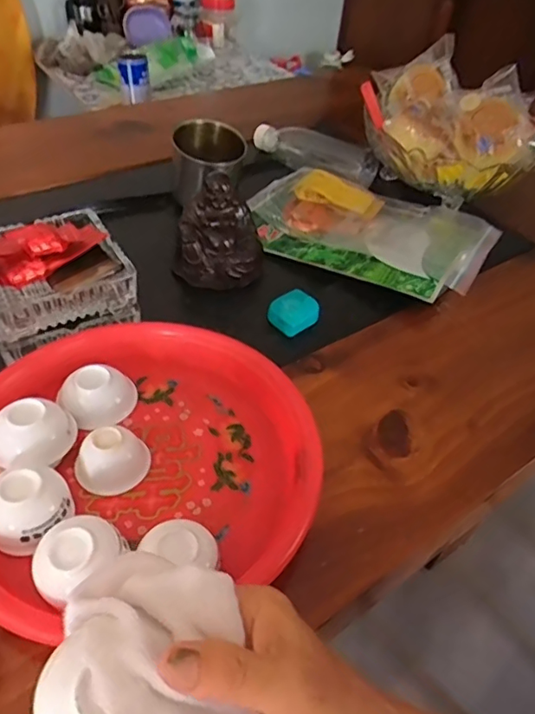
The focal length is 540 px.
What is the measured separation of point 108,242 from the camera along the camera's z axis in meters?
0.50

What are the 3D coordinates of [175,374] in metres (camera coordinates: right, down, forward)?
(-0.078, 0.015, 0.463)

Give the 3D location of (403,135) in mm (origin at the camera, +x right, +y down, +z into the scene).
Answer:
(154, -251, 617)

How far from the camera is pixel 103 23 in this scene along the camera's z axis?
55.48 inches

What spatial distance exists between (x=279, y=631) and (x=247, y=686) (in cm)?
3.5

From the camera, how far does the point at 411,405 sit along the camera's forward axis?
0.46 m

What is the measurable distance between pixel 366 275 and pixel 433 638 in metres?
0.75

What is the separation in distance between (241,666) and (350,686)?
0.176 feet

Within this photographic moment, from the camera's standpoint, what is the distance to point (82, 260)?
1.637 feet

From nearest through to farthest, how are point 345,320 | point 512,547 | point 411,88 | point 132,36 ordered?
point 345,320
point 411,88
point 512,547
point 132,36

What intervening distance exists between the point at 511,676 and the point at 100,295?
3.273 feet

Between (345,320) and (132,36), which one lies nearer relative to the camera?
(345,320)

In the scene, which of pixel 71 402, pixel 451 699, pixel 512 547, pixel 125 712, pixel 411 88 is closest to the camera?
pixel 125 712

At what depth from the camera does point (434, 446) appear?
1.428 ft

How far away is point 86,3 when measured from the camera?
1413 mm

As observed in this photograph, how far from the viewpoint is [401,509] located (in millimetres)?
394

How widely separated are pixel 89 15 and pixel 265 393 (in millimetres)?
1419

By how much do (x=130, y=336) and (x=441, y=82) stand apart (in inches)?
20.10

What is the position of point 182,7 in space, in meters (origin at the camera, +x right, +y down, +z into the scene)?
(-0.235, -0.961, 1.499)

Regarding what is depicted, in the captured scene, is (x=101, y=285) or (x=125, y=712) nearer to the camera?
(x=125, y=712)

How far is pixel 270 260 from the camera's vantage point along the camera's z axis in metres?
0.61

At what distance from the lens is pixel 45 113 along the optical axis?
5.153 ft
